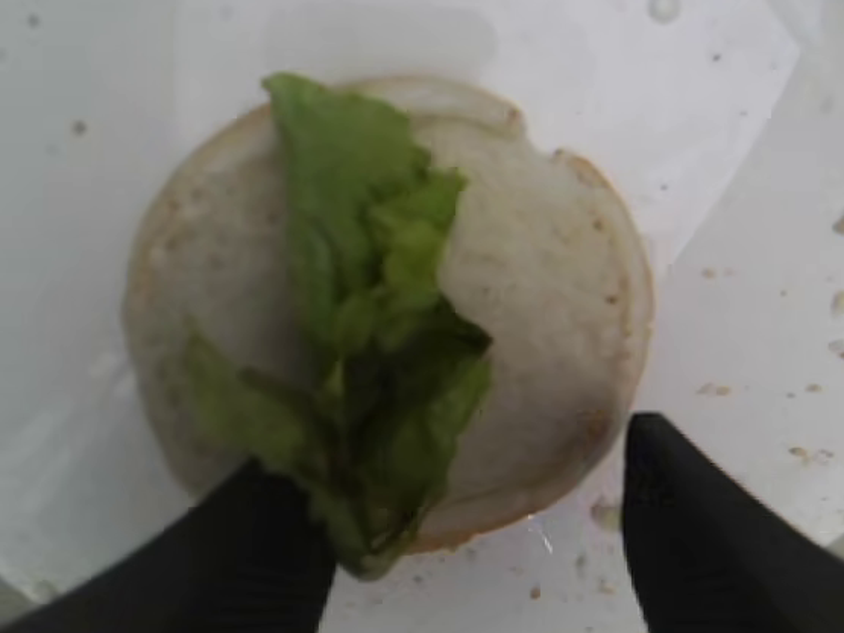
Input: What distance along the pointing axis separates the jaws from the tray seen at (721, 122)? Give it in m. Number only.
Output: 0.04
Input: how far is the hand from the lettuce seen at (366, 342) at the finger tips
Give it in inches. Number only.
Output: 1
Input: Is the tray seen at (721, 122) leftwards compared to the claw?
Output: Nope
